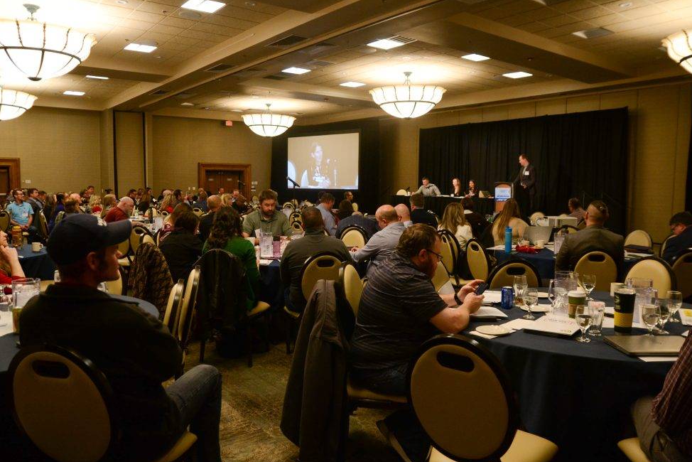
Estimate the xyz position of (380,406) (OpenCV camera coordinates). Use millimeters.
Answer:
(174, 886, 2580)

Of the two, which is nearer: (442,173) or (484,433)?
(484,433)

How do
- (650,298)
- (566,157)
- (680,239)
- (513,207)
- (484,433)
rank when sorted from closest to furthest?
(484,433), (650,298), (680,239), (513,207), (566,157)

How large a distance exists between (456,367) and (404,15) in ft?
17.3

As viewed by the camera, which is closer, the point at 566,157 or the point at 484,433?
the point at 484,433

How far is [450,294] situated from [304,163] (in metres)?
15.1

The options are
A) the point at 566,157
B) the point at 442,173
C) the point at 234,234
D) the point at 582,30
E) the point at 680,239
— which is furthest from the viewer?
the point at 442,173

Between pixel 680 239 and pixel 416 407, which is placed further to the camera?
pixel 680 239

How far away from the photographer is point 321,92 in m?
12.5

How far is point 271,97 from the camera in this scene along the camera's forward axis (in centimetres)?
1350

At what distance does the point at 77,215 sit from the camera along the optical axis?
1823mm

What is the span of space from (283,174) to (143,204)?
324 inches

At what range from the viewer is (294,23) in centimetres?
689

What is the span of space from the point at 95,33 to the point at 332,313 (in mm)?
7571

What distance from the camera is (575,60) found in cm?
852

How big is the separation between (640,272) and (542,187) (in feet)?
29.2

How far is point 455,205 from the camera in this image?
254 inches

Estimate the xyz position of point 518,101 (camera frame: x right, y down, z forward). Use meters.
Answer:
(4.23, -3.18, 12.50)

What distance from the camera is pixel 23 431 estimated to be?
1836 millimetres

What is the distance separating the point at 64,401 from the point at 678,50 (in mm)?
7236

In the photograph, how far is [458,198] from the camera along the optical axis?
40.4 feet

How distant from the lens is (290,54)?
837 cm

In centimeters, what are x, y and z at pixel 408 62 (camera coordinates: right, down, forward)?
(114, -308, 937)
